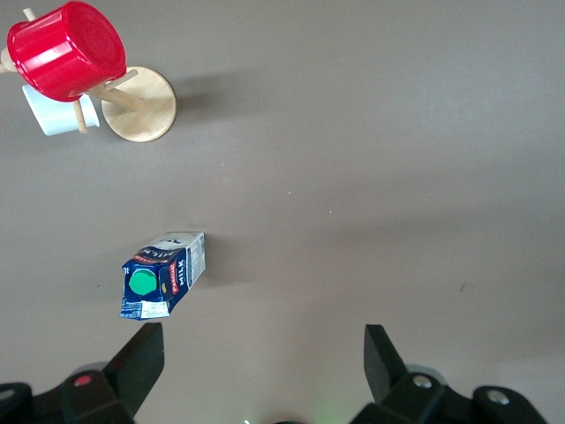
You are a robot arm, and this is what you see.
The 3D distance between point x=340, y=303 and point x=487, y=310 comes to 11.5 inches.
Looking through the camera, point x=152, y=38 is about 22.4 inches away.
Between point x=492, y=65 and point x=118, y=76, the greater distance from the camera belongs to point x=492, y=65.
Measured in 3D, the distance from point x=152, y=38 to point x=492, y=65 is 22.9 inches.
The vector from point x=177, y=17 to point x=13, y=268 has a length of 21.3 inches.
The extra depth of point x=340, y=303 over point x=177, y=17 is 3.5 inches.
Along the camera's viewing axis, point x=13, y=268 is 24.8 inches out.
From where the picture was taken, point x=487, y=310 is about 26.1 inches away.
